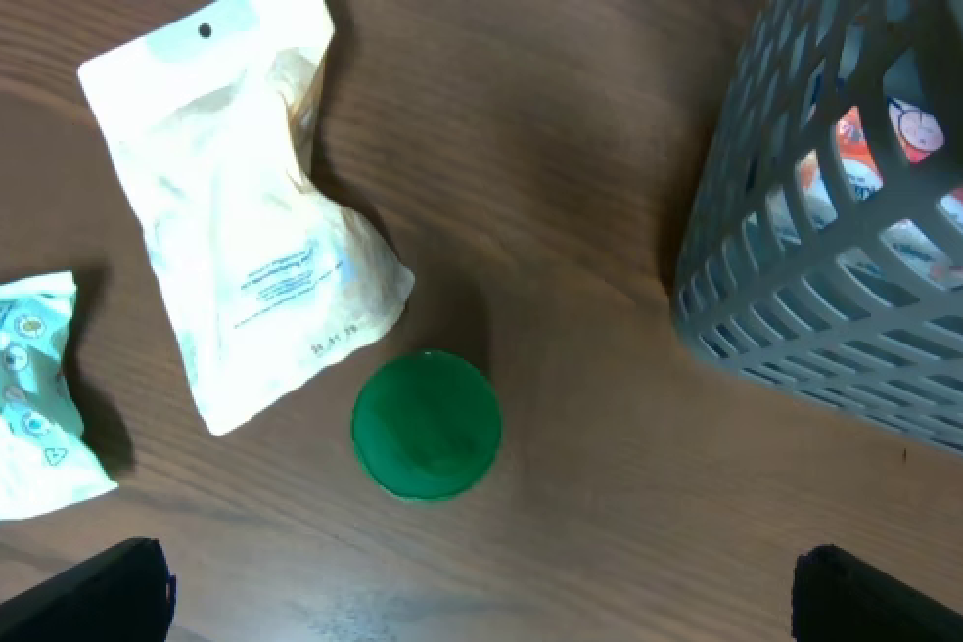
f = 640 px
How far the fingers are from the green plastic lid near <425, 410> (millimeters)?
181 mm.
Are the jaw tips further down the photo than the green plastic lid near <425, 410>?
Yes.
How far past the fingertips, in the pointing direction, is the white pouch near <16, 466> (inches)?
6.7 in.
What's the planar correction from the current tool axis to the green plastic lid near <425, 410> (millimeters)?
24 mm to the left, then 70 mm down.
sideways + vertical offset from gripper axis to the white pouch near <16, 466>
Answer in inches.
8.6 in to the left, then 4.1 in down.
